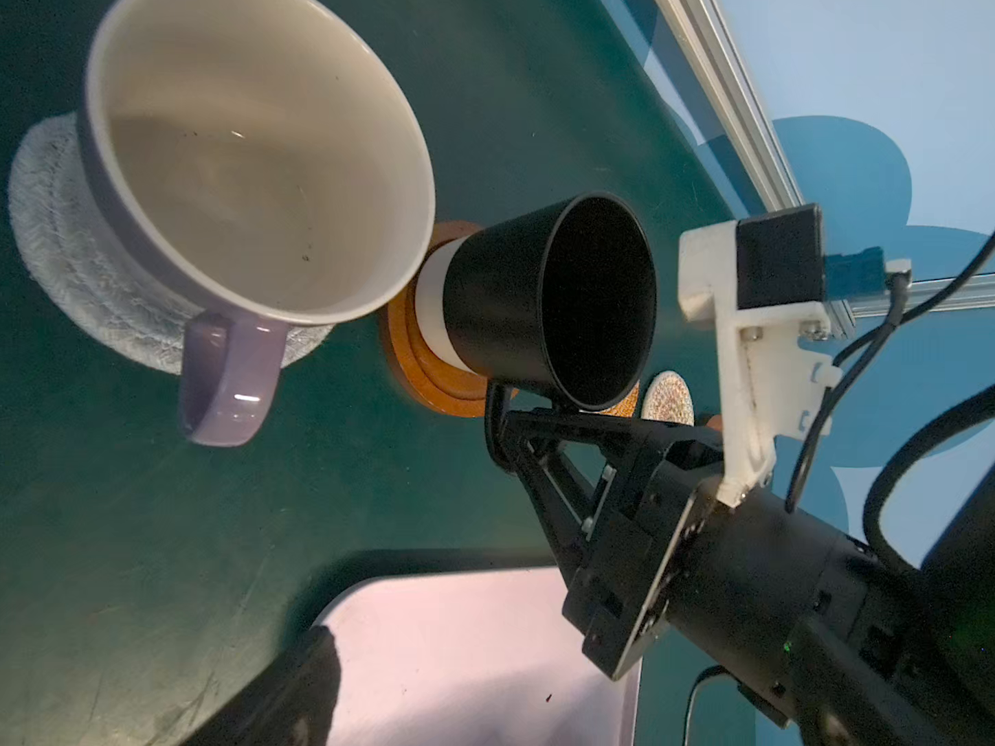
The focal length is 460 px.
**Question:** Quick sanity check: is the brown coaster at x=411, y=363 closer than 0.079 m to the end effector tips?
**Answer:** no

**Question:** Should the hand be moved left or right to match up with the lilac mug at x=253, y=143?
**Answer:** It's left for the lilac mug at x=253, y=143.

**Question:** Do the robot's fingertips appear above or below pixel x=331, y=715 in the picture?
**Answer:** In the picture, the robot's fingertips are above pixel x=331, y=715.

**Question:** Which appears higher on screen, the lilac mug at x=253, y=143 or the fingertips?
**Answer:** The lilac mug at x=253, y=143 is higher in the picture.

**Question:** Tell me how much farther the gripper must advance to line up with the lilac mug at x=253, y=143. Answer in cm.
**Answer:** That'd be 14.8 cm.

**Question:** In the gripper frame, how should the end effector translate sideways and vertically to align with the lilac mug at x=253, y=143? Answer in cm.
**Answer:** Shift 12.3 cm to the left and 8.3 cm up.

